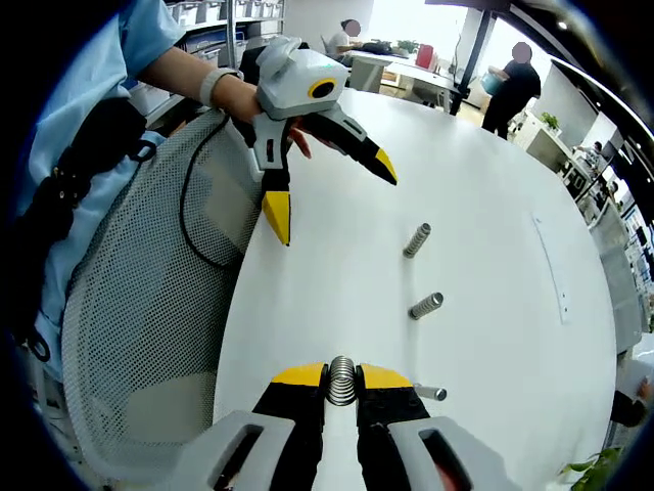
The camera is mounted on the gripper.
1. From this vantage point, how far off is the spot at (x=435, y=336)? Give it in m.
0.227m.
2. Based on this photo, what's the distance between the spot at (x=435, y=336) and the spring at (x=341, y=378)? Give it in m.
0.176m.
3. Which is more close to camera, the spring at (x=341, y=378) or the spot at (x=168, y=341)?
The spring at (x=341, y=378).
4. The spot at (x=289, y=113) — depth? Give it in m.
0.162m.
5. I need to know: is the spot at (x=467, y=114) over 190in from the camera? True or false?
False.
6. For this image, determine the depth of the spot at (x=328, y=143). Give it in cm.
24.1cm.
